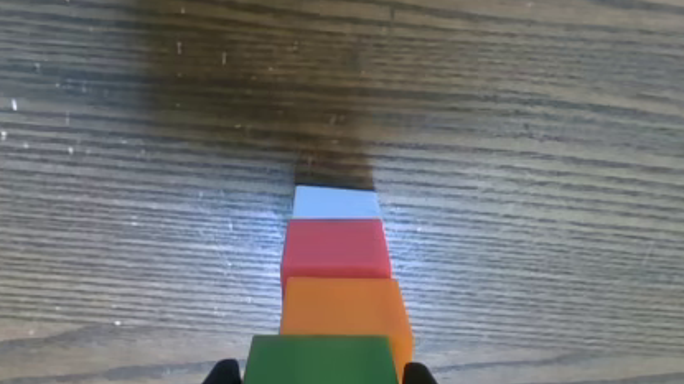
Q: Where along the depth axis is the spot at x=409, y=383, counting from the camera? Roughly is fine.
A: I'd estimate 9 cm.
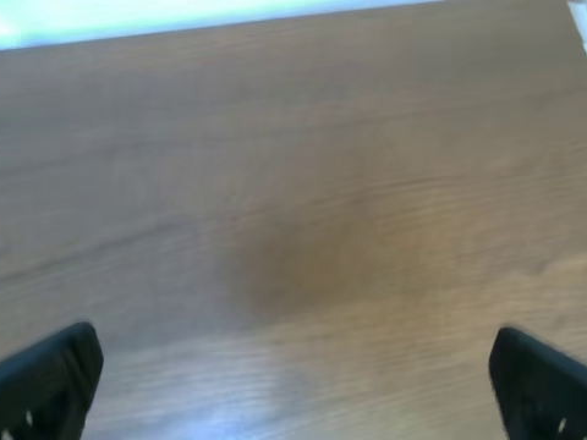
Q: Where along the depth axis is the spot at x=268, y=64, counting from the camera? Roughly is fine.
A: I'd estimate 49 cm.
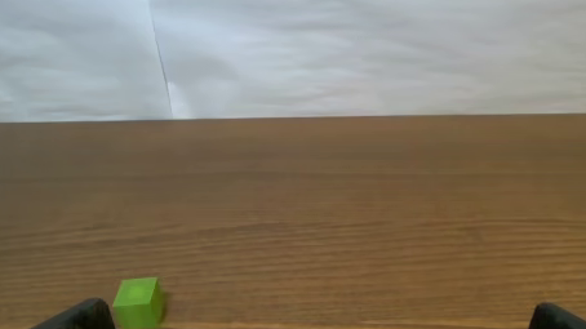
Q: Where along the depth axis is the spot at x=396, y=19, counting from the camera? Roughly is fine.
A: I'd estimate 57 cm.
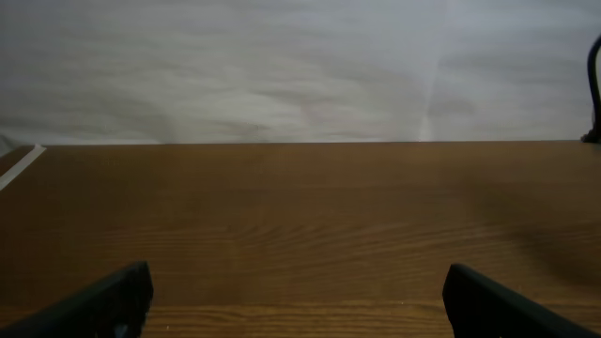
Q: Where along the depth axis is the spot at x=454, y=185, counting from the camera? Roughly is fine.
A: I'd estimate 51 cm.
